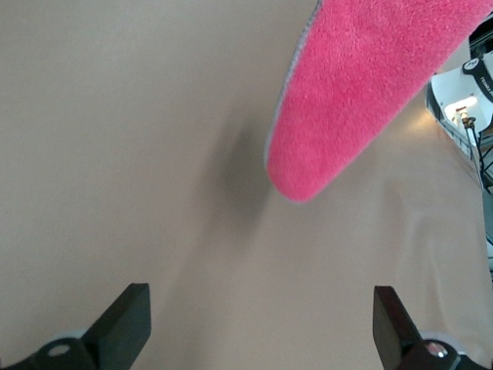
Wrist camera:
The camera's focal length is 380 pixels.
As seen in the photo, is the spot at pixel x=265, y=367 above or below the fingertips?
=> below
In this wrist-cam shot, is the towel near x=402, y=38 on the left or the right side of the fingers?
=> right
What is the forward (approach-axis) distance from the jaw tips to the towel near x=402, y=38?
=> 7 centimetres
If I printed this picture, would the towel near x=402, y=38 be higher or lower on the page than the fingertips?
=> higher
